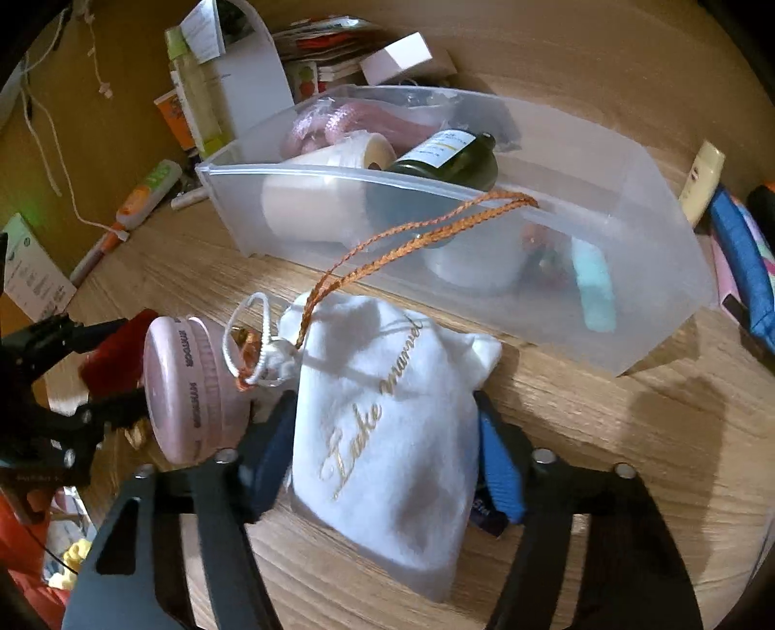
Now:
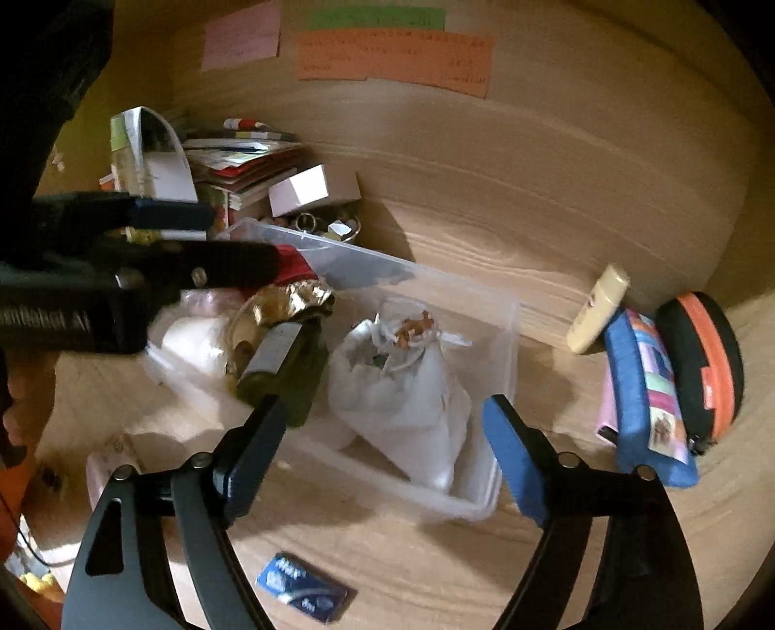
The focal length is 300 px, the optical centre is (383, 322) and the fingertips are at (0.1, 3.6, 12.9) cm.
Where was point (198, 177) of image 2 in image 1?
[284, 54]
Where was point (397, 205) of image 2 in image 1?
[494, 78]
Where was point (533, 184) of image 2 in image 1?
[622, 60]
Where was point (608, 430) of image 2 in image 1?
[731, 298]
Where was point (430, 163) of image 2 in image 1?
[521, 37]
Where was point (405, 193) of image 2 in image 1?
[499, 66]
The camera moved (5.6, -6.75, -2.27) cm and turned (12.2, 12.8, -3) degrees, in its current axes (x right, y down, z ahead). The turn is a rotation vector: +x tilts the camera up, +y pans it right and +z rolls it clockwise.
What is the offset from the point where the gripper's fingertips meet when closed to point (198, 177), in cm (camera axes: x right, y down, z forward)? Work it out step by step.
Match in image 1: (284, 54)
Lens distortion: too large to triangulate
Depth by eye ≈ 22.3 cm
Right of the camera ≈ -17.8 cm
Down from the camera ≈ -13.9 cm
Offset = (right, down, depth) - fingertips = (-17.8, -13.9, 22.3) - (0.1, 3.6, 12.9) = (-17.9, -17.5, 9.4) cm
Would the fingertips close on that exact spot? no
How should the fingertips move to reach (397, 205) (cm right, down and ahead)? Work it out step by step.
Match in image 1: (494, 78)
Lens distortion: too large to triangulate
Depth by eye ≈ 30.8 cm
Right of the camera ≈ 1.6 cm
Down from the camera ≈ -12.6 cm
Offset = (right, down, depth) - fingertips = (1.6, -12.6, 30.8) - (0.1, 3.6, 12.9) = (1.5, -16.2, 17.9) cm
Would the fingertips close on that exact spot? no
